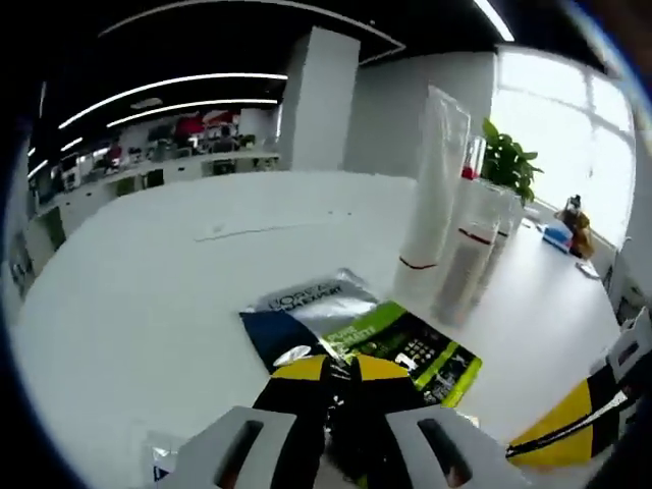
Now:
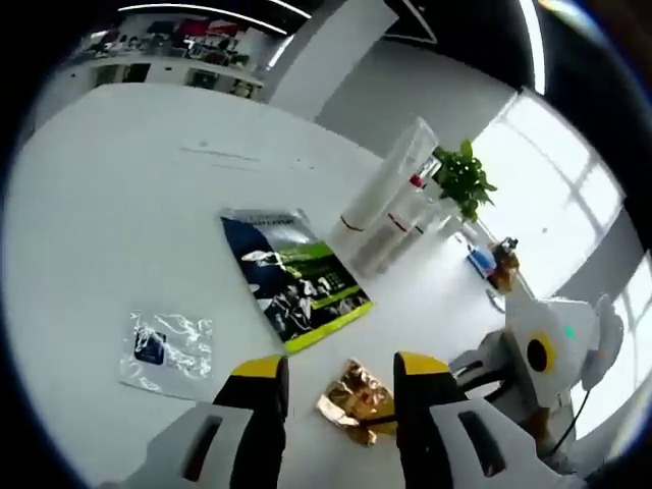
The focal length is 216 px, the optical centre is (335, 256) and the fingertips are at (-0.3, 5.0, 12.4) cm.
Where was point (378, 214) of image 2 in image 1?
[444, 235]
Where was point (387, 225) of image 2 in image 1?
[463, 245]
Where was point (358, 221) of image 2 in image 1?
[423, 255]
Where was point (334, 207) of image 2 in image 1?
[388, 249]
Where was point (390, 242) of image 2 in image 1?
[477, 265]
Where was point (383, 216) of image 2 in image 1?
[453, 235]
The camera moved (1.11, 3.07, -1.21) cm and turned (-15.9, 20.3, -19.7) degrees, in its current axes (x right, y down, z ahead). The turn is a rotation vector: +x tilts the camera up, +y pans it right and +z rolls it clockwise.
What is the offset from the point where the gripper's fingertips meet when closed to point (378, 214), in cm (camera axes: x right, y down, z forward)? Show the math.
In image 1: (444, 235)
Lens distortion: too large to triangulate
Depth ~ 25.2 cm
Right of the camera = (x - centre x) * depth / focal length = (378 - 335) * 25.2 / 216 = 5.0 cm
Down from the camera = (y - centre y) * depth / focal length = (214 - 256) * 25.2 / 216 = -4.9 cm
From the fingertips = (right, down, depth) - fingertips = (5.0, -4.9, 25.2) - (-0.3, 5.0, 12.4) = (5.3, -9.9, 12.8) cm
Between the fingers? no
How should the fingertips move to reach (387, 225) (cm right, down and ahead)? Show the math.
In image 1: (463, 245)
Lens distortion: too large to triangulate
Depth ~ 23.4 cm
Right of the camera ~ 5.8 cm
Down from the camera ~ -3.4 cm
From the fingertips = (right, down, depth) - fingertips = (5.8, -3.4, 23.4) - (-0.3, 5.0, 12.4) = (6.1, -8.4, 11.0) cm
Between the fingers? no
